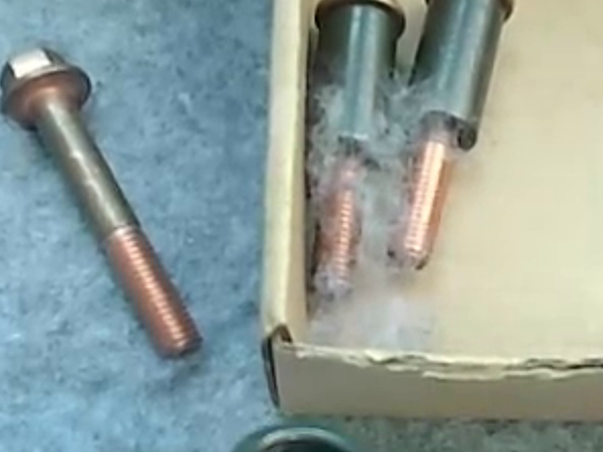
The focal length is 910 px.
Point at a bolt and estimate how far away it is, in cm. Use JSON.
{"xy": [43, 88], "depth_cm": 19.9}
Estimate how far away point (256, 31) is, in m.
0.222
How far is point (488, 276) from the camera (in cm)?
20.3
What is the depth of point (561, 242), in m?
0.206
